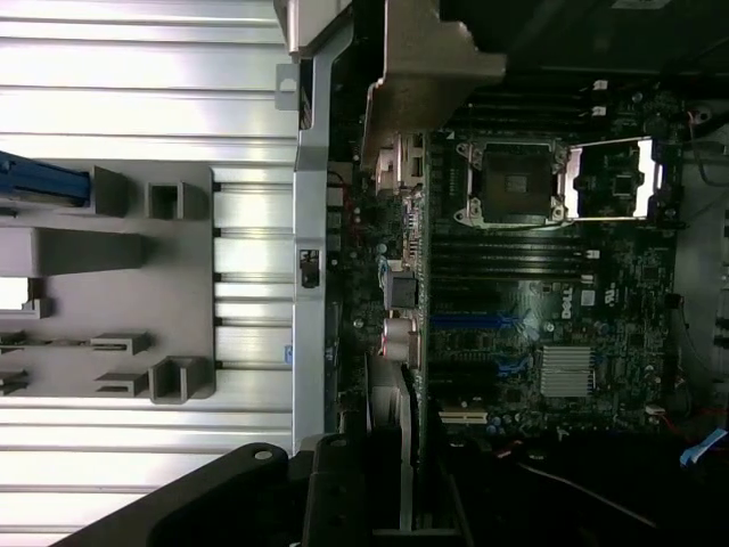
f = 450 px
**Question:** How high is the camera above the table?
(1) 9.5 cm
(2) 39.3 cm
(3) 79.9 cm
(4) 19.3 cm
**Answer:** (2) 39.3 cm

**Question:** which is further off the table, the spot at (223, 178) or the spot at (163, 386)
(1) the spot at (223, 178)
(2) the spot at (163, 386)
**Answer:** (2) the spot at (163, 386)

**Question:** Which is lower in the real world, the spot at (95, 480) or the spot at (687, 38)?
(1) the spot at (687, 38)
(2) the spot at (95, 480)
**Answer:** (2) the spot at (95, 480)

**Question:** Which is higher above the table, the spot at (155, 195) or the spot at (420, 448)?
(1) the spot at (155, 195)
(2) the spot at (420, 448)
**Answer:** (2) the spot at (420, 448)

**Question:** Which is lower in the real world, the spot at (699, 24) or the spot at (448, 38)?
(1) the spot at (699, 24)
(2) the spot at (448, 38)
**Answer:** (1) the spot at (699, 24)

